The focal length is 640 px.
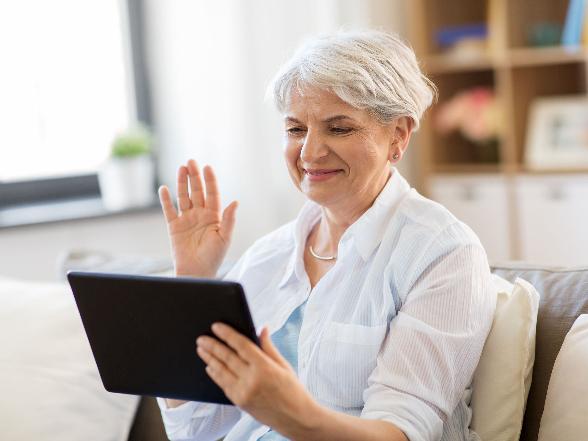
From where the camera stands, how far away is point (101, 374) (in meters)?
1.05

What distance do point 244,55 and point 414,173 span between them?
122 cm

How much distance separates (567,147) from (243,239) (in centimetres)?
154

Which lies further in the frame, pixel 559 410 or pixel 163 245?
pixel 163 245

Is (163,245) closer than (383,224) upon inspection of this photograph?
No

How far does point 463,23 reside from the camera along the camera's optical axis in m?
3.43

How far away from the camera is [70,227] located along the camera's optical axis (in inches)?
101

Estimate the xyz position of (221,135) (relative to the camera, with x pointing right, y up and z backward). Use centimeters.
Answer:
(-32, 37, -280)

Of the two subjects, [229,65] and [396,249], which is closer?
[396,249]

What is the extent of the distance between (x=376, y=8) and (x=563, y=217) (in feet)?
4.50

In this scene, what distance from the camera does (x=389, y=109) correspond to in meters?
1.17

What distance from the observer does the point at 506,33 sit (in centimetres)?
300

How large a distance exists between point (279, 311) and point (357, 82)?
47 centimetres

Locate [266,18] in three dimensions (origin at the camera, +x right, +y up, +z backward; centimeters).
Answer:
(-12, 89, -281)

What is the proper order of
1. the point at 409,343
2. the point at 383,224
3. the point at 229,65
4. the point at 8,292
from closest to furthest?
the point at 409,343, the point at 383,224, the point at 8,292, the point at 229,65

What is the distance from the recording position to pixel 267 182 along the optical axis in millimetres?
2853

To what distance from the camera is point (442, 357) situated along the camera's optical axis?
3.26 ft

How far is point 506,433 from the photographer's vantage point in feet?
3.51

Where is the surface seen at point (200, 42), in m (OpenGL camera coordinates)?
(-0.40, 0.76, -2.74)

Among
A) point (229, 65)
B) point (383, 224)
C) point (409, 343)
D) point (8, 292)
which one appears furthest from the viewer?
point (229, 65)

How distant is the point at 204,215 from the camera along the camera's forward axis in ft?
4.48

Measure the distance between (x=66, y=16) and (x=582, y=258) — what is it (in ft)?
8.25

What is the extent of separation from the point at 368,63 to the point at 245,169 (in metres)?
1.70
